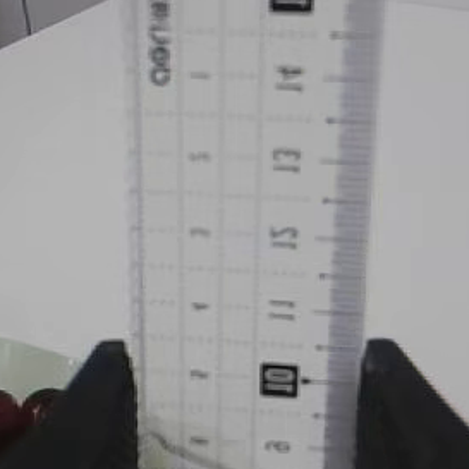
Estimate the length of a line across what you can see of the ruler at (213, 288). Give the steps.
Actual span ≈ 3.1 cm
Edge pixels: (133, 288), (363, 288)
Span in the image = 363 - 133 = 230 px
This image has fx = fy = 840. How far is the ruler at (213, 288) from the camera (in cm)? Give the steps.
Distance = focal length * actual span / span in the image = 840 * 3.1 / 230 = 11.3 cm
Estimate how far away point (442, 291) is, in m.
0.433
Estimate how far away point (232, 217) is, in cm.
10.9
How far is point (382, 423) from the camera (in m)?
0.096
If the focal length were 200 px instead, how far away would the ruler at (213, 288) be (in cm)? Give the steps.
Distance = focal length * actual span / span in the image = 200 * 3.1 / 230 = 2.7 cm
